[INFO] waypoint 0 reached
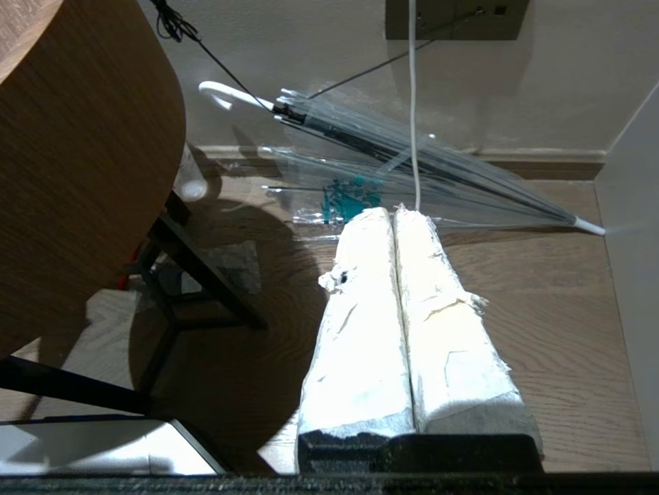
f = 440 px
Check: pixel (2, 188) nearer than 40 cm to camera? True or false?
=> true
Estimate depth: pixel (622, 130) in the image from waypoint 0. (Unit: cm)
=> 69.2 cm
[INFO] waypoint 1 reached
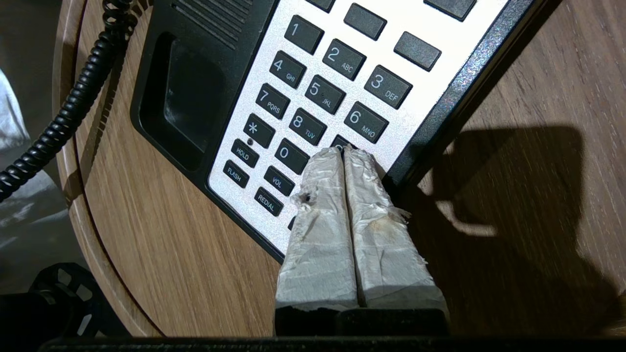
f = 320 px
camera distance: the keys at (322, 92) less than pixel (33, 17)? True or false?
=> true
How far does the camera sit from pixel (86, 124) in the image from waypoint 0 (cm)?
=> 27.4 cm
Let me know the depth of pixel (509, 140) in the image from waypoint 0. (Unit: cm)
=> 75.0 cm
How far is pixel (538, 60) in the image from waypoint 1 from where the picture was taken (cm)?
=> 11.9 cm
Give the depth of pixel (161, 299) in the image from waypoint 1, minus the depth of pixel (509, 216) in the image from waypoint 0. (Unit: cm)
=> -52.6 cm
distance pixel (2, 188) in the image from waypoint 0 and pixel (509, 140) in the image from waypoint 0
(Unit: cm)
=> 72.0 cm
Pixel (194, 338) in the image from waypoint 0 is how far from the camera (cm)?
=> 76.6 cm
